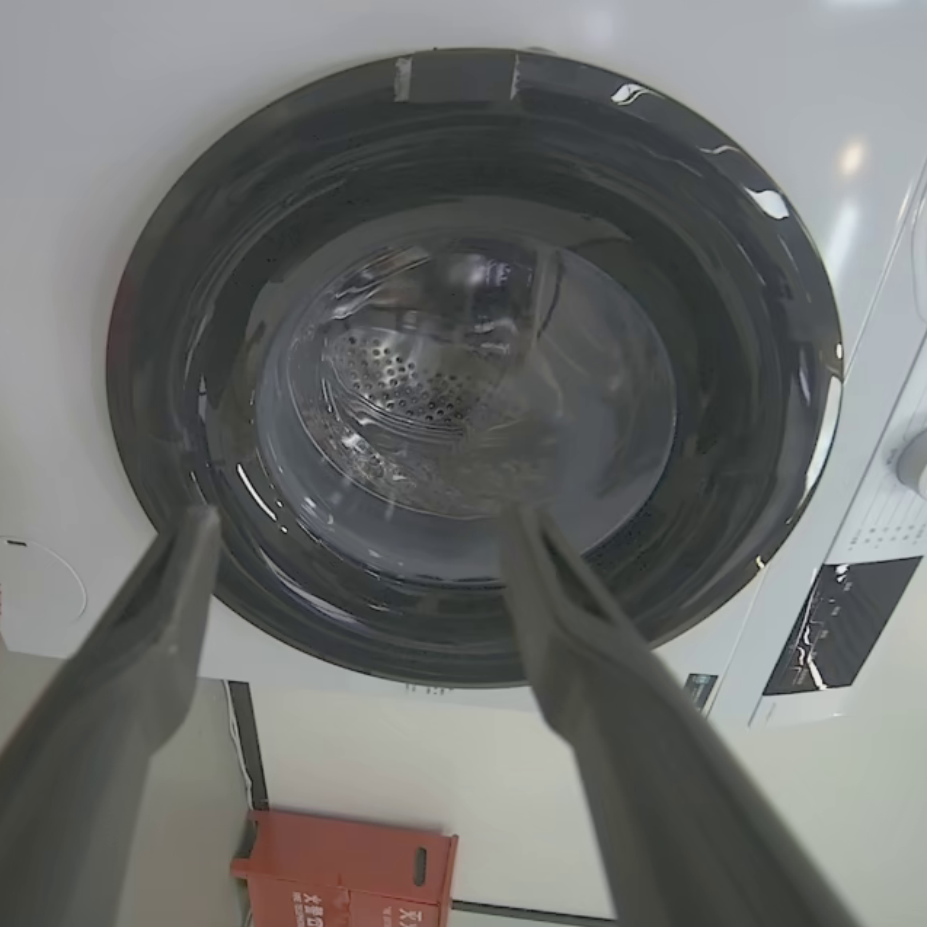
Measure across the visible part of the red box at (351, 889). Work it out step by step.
Real span ≈ 55.5 cm
Edges: (233, 874), (449, 903)
Apparent span = √((449 - 233)² + (903 - 874)²) = 218 px
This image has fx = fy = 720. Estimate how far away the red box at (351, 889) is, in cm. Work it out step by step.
Distance = focal length · real span / apparent span = 720 · 55.5 / 218 = 183.3 cm
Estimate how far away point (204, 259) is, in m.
0.471
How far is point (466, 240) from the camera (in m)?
0.473
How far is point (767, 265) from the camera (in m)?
0.429
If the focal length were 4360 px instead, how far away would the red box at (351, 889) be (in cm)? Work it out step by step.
Distance = focal length · real span / apparent span = 4360 · 55.5 / 218 = 1110.0 cm
